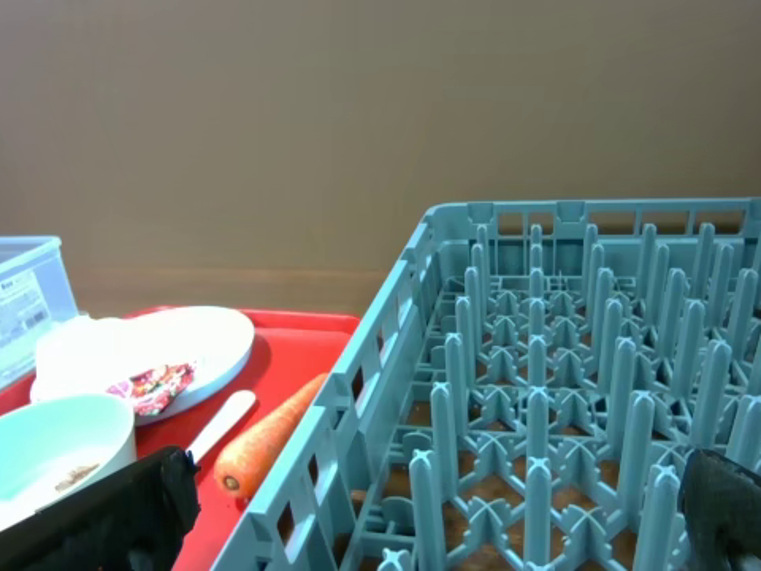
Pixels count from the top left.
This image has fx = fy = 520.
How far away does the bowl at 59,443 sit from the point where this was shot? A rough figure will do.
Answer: Around 36 cm.
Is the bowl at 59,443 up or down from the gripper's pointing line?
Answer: Down.
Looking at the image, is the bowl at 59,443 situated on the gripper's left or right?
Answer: Left.
